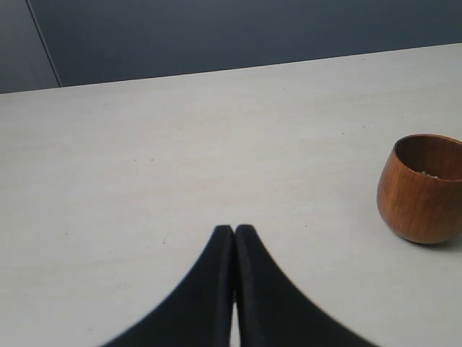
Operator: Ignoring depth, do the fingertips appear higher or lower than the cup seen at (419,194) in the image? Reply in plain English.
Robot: The fingertips are lower in the image.
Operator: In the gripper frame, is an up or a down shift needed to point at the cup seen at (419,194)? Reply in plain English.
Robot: In the gripper frame, pointing straight at the cup seen at (419,194) requires the gripper to move down.
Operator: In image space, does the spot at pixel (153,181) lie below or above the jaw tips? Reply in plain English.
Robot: The spot at pixel (153,181) appears above the jaw tips in the image.
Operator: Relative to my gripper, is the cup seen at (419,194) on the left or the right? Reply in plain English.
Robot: The lateral correction needed for the cup seen at (419,194) is to the right.
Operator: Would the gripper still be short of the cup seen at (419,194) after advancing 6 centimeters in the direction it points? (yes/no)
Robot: yes
